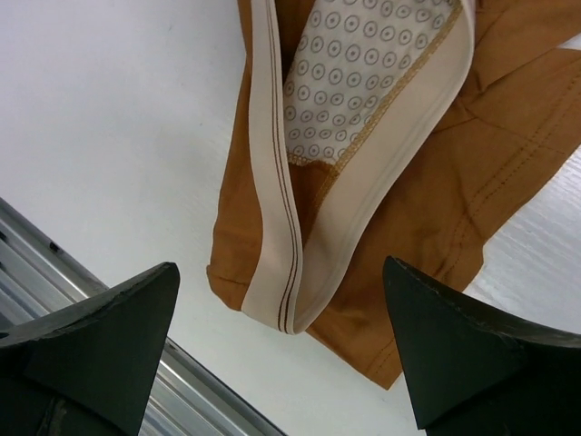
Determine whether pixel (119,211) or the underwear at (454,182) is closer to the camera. the underwear at (454,182)
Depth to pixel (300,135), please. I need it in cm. 17.5 cm
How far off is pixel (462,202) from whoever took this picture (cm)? 16.9 cm
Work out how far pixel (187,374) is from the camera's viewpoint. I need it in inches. 10.6 in
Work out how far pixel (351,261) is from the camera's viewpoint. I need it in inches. 7.7 in
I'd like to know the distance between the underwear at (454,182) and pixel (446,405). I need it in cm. 10.8 cm
